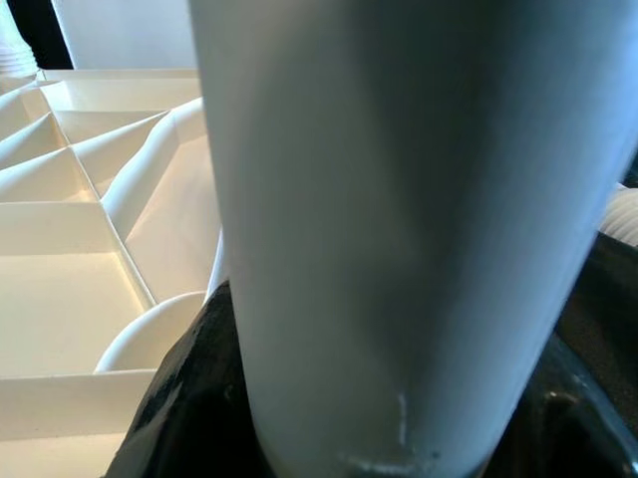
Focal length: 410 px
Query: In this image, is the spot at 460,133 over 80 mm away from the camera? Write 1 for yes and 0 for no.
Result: 0
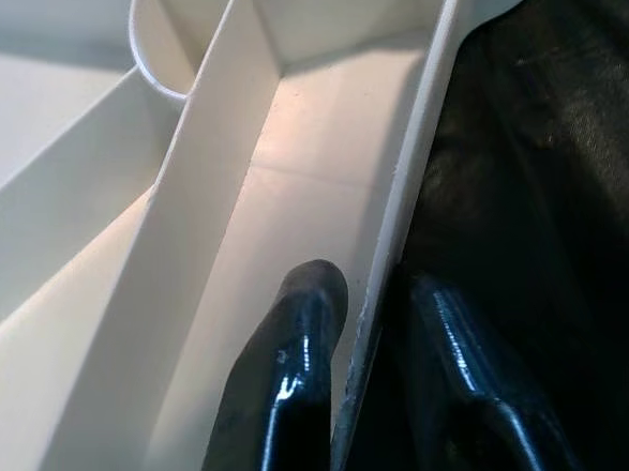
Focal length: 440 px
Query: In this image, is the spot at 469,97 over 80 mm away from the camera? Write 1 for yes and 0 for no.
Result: 1
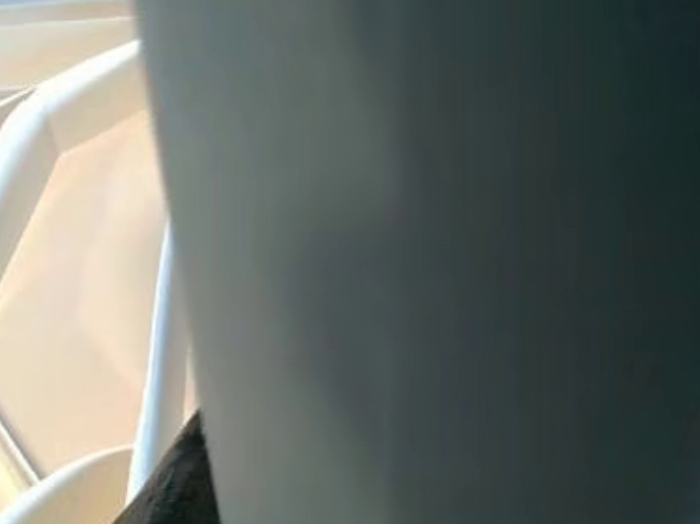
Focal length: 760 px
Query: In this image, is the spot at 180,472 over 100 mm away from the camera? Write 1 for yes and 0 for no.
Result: 0
